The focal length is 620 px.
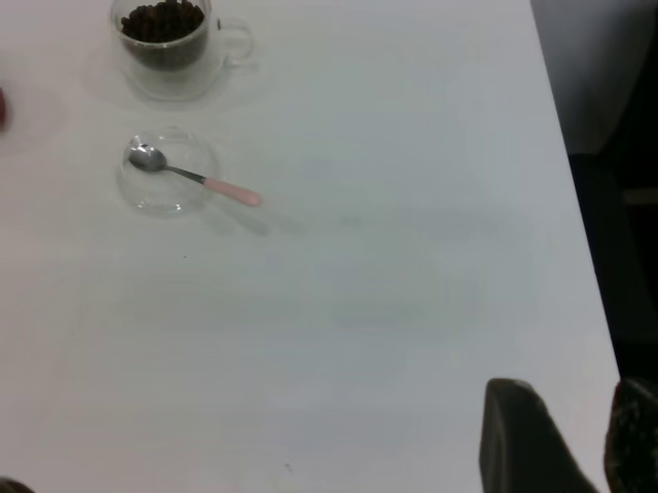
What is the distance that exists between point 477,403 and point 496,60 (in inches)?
13.69

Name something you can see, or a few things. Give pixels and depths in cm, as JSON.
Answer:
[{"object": "spoon", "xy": [196, 178], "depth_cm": 54.6}, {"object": "dark floor", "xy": [617, 205], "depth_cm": 80.8}]

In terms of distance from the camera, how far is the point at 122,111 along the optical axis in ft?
1.904

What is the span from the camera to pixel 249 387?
18.20 inches

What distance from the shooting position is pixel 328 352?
0.477 m

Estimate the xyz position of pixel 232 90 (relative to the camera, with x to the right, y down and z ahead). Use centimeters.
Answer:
(-8.6, -15.4, 59.6)

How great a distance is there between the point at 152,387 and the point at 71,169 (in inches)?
8.44

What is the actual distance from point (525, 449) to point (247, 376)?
1.265 ft

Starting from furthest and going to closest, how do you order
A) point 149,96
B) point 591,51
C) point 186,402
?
point 591,51 → point 149,96 → point 186,402

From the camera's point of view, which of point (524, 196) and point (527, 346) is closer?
point (527, 346)

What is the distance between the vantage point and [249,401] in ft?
1.502

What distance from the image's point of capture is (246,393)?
46.0cm

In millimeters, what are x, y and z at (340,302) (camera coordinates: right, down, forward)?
(14, 40, 497)

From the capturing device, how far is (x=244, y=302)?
0.494m

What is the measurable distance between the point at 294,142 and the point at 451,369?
24.6 centimetres

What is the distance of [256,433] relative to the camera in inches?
17.59

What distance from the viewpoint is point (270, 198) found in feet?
1.774

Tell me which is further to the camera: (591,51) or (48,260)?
(591,51)
